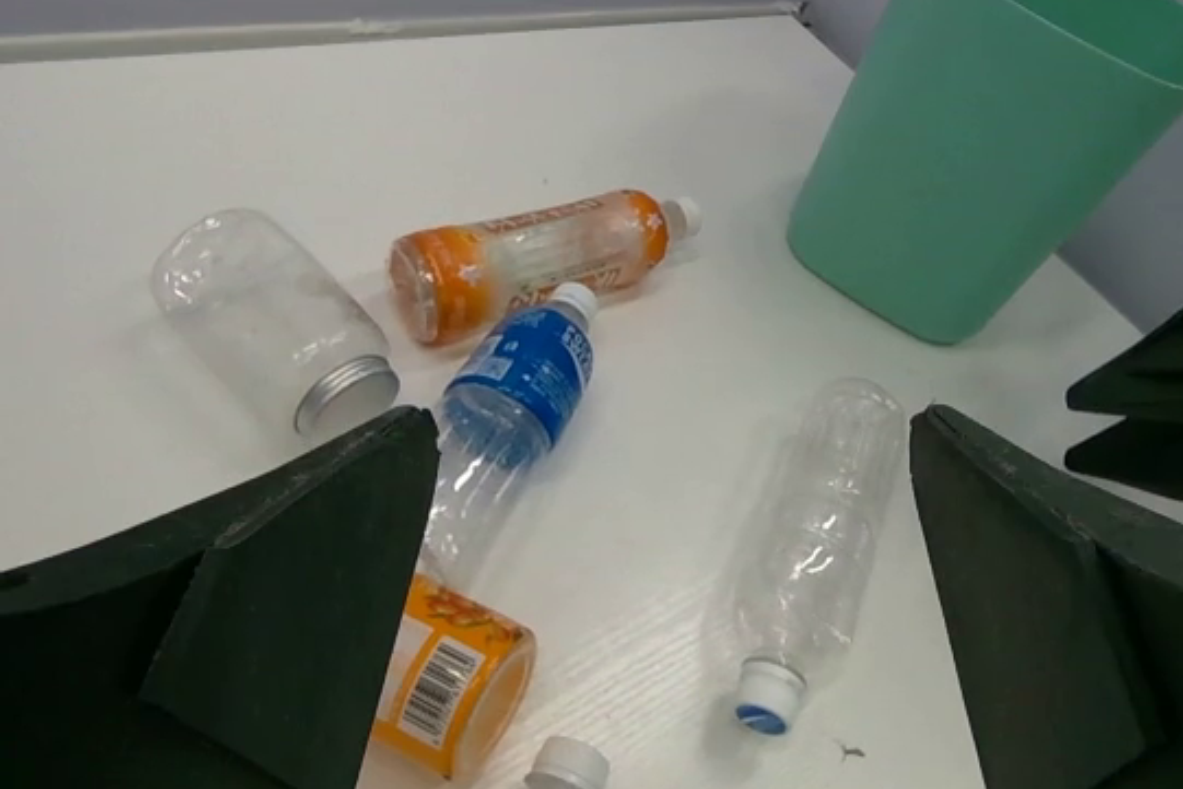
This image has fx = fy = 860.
To get to the white cap at (770,687) in this view, which way must the orange juice bottle at (464,276) slide, left or right?
right

Can you confirm whether the white cap at (770,687) is narrower than 60mm? Answer yes or no.
yes

To get the orange juice bottle at (464,276) to the white cap at (770,687), which way does it have to go in the frame: down or up?
down

